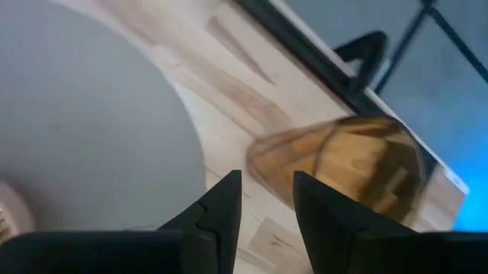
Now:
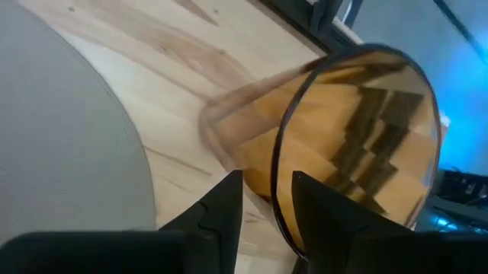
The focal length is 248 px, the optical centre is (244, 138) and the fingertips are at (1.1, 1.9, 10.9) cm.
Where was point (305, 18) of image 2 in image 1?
[342, 87]
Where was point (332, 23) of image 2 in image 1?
[363, 92]
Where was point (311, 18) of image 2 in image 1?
[348, 88]
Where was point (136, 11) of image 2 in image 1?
[219, 69]
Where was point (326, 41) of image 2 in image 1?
[357, 105]
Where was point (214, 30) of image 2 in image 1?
[272, 89]
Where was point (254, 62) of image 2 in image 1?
[297, 114]
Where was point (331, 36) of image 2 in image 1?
[362, 102]
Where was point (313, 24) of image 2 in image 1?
[349, 92]
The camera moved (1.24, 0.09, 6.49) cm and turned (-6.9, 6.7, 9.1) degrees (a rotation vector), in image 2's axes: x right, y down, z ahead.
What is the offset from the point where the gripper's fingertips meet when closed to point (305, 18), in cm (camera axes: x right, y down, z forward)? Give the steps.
Match in image 1: (342, 87)
Lens distortion: small
With the camera's turn undone = (342, 87) rotated by (6.9, -6.7, -9.1) degrees = (301, 45)
Disparity in y = 45 - 18 = 27 px
Pixels from centre = 45 - 138 = -93 px
Depth = (focal length * move down - pixels from centre * move ahead) / disparity = (248 * 0.09 - (-93) * 6.49) / 27 = (22.32 - (-603.57)) / 27 = 625.89 / 27 = 23.2 cm
Right of the camera = (x - centre x) * depth / focal length = (305 - 244) * 23.2 / 248 = 5.7 cm
Down from the camera = (y - centre y) * depth / focal length = (18 - 138) * 23.2 / 248 = -11.2 cm
From the fingertips = (right, down, depth) - fingertips = (5.7, -11.2, 23.2) - (1.1, 1.9, 10.9) = (4.6, -13.1, 12.3) cm
Would closing now pinch that exact spot? no
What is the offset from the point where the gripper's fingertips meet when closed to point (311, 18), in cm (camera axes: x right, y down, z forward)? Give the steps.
Match in image 1: (348, 88)
Lens distortion: small
With the camera's turn undone = (348, 88) rotated by (6.9, -6.7, -9.1) degrees = (307, 45)
Disparity in y = 45 - 18 = 27 px
Pixels from centre = 45 - 138 = -93 px
Depth = (focal length * move down - pixels from centre * move ahead) / disparity = (248 * 0.09 - (-93) * 6.49) / 27 = (22.32 - (-603.57)) / 27 = 625.89 / 27 = 23.2 cm
Right of the camera = (x - centre x) * depth / focal length = (311 - 244) * 23.2 / 248 = 6.3 cm
Down from the camera = (y - centre y) * depth / focal length = (18 - 138) * 23.2 / 248 = -11.2 cm
From the fingertips = (right, down, depth) - fingertips = (6.3, -11.2, 23.2) - (1.1, 1.9, 10.9) = (5.2, -13.1, 12.3) cm
Would closing now pinch that exact spot? no
